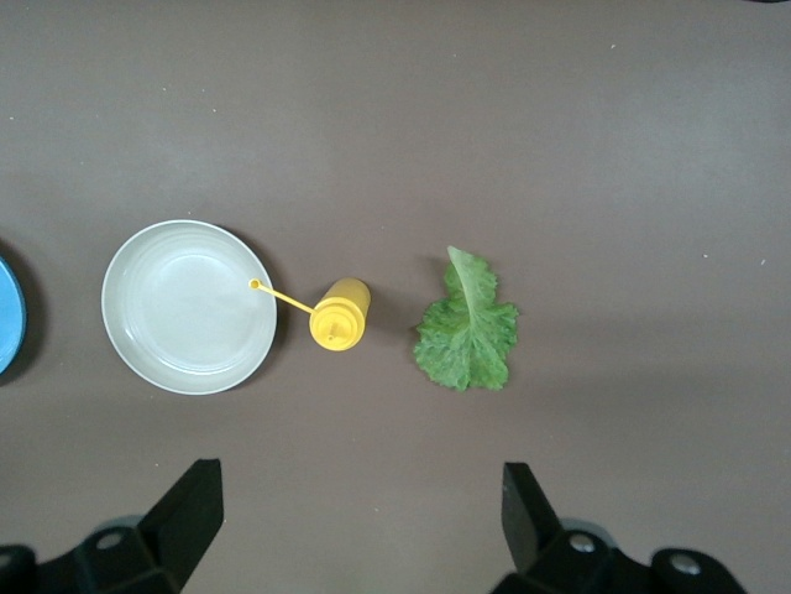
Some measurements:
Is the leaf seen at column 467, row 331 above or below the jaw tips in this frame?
Above.
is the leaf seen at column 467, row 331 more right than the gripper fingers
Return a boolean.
true
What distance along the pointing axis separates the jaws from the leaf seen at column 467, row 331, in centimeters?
Approximately 36.5 cm.
